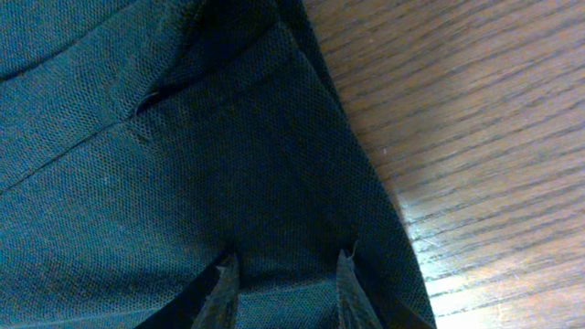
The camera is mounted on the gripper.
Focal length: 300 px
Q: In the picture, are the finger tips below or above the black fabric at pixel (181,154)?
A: In the picture, the finger tips are below the black fabric at pixel (181,154).
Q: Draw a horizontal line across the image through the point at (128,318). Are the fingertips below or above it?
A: The fingertips appear above the point at (128,318) in the image.
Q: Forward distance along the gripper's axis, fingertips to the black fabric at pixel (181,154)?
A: Approx. 0.9 centimeters.
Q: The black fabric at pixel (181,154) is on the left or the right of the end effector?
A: Going by the photo, left.
